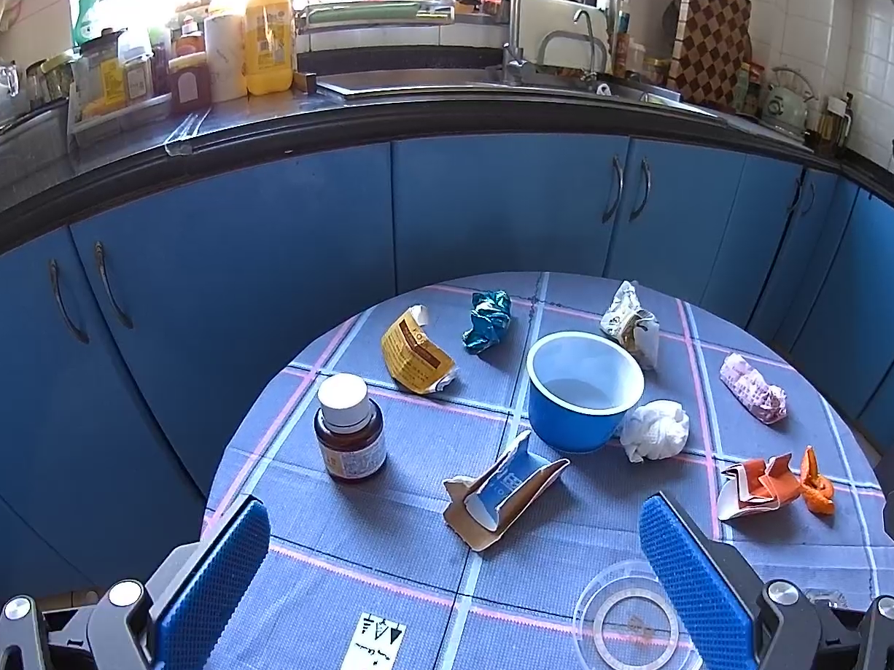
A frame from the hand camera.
If someone blew on the blue cup from the side facing away from the middle of the photo, which way would it drift in the image, left or right? Format: JSON
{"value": "left"}
From the camera's viewpoint, should the blue cup be moved left or right to close the sideways gap to the brown bottle at x=347, y=423? Format: JSON
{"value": "left"}
